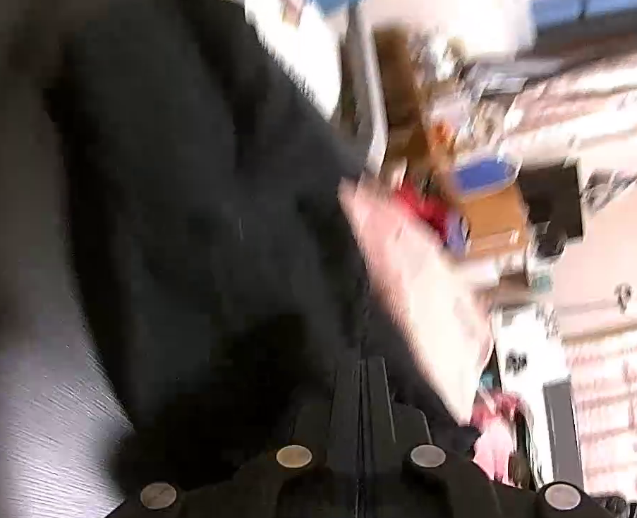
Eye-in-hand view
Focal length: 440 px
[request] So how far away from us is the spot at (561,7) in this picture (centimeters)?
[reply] About 142.7 centimeters.
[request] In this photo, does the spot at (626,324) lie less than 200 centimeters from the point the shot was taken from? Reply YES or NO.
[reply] NO.
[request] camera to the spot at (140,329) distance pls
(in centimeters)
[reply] About 20.5 centimeters.
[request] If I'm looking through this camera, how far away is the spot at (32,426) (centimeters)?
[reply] About 14.6 centimeters.
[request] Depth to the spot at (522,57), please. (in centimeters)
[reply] About 149.1 centimeters.
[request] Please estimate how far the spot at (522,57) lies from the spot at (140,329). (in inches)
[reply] About 70.6 inches.
